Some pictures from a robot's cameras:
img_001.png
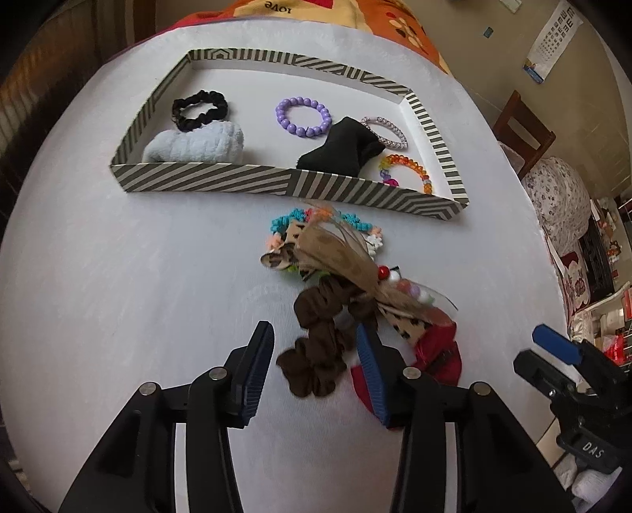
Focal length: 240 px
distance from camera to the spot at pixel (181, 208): 16.6 centimetres.
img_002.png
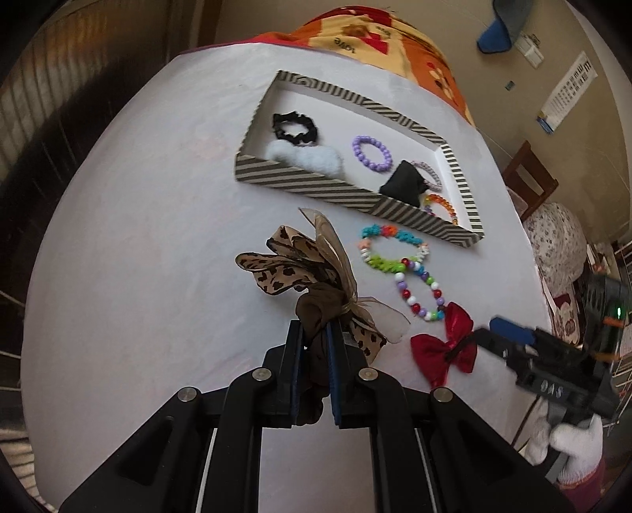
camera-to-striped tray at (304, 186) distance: 23.0 centimetres.
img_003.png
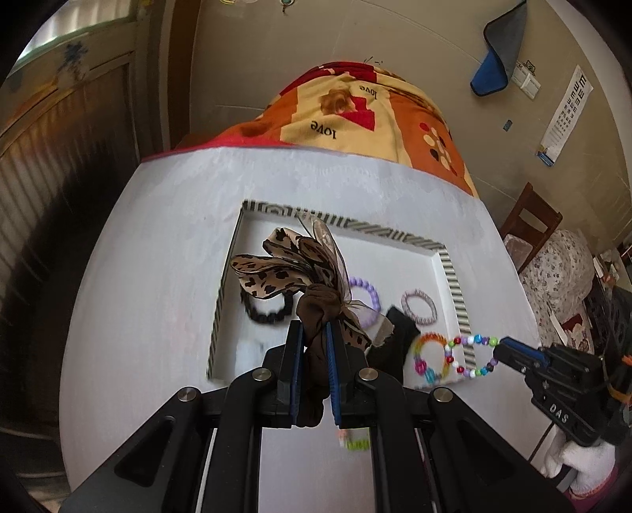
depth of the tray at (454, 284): 33.9 centimetres.
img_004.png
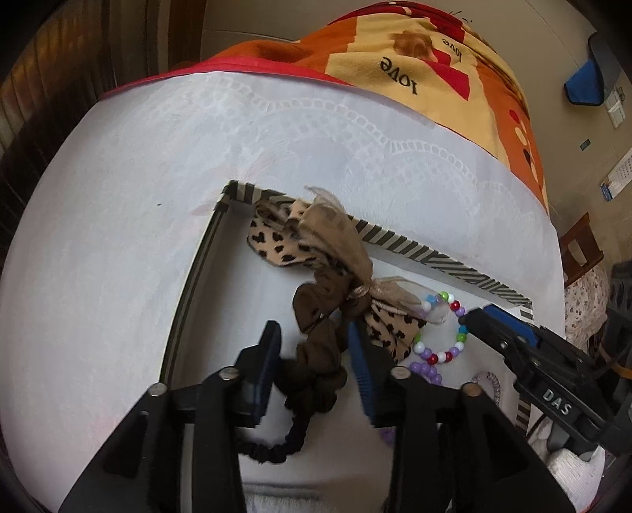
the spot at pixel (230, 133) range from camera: 15.5 centimetres.
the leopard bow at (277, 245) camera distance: 14.6 centimetres.
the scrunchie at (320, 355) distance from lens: 11.2 centimetres.
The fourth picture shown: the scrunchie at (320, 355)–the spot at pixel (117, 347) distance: 12.7 centimetres.
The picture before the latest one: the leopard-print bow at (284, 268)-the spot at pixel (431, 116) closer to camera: The leopard-print bow at (284, 268).
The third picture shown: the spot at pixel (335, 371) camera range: 8.2 centimetres.
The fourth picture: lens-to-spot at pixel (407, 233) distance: 18.4 centimetres.
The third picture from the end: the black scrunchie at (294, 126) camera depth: 28.5 centimetres.
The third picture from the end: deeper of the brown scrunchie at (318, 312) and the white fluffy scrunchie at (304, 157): The white fluffy scrunchie.
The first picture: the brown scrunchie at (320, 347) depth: 13.2 centimetres.
